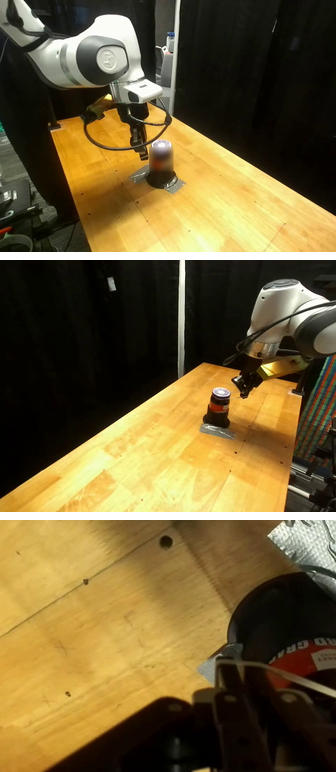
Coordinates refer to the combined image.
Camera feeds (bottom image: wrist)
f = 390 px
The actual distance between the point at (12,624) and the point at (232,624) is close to 0.181 metres.
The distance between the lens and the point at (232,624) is 0.300 metres.
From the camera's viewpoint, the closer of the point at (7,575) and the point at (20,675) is the point at (7,575).
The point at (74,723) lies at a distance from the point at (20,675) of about 0.071 metres.
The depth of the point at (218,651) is 0.322 metres.
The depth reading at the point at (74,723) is 0.383 metres.
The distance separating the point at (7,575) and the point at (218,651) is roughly 0.179 metres.
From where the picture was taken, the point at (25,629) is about 0.326 metres away.
